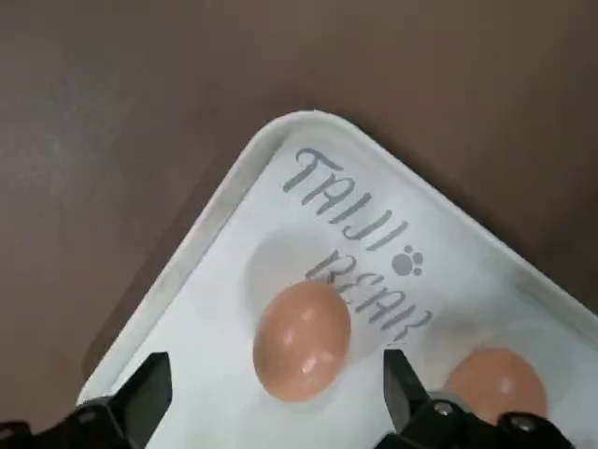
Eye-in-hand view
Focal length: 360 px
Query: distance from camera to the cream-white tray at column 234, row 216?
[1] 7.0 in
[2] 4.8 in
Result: [1]
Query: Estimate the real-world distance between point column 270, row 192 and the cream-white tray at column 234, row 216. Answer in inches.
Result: 0.9 in
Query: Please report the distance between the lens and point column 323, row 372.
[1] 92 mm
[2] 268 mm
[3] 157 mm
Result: [3]
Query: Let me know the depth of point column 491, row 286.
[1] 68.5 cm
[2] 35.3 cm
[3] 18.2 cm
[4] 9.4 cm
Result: [3]
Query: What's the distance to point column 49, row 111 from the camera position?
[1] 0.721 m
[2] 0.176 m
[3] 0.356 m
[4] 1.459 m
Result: [2]
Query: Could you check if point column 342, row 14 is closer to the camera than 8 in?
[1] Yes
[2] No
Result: [1]
